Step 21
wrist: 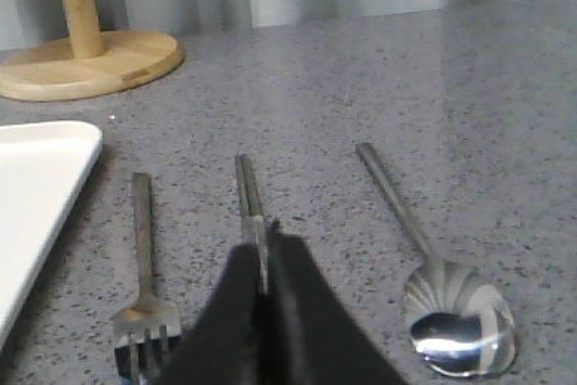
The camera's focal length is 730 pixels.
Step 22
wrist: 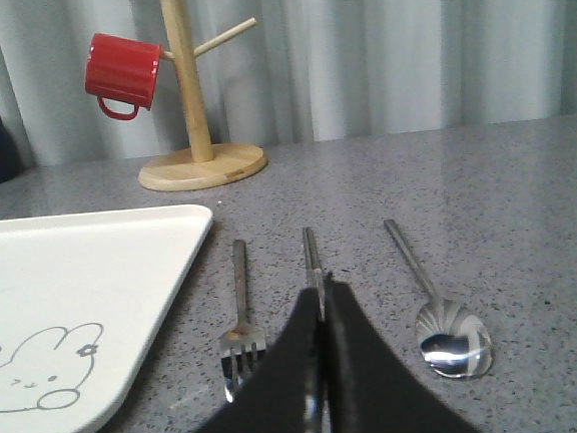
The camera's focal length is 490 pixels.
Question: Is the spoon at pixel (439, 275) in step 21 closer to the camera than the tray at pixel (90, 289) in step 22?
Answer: yes

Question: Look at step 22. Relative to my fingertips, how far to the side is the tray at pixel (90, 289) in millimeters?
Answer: 163 to the left

